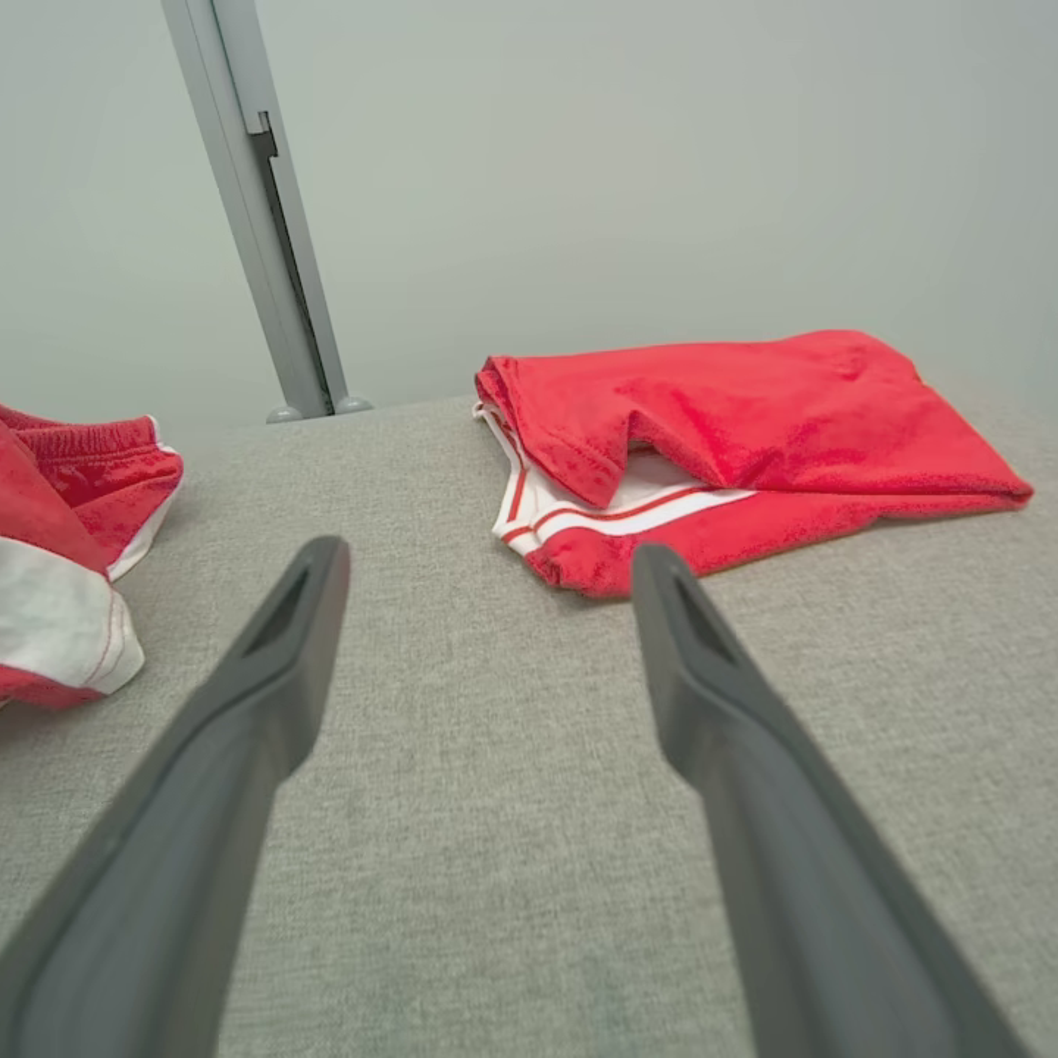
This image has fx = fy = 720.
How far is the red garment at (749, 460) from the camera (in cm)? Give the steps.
Physical size ≈ 19.8 cm
Opposite edges: (510, 480), (984, 442)
Apparent size = √((984 − 510)² + (480 − 442)²) = 476 px
Depth = focal length × physical size / apparent size = 720 × 19.8 / 476 = 29.9 cm
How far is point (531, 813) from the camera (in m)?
0.193
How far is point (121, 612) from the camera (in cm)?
23.8
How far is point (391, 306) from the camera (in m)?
0.667
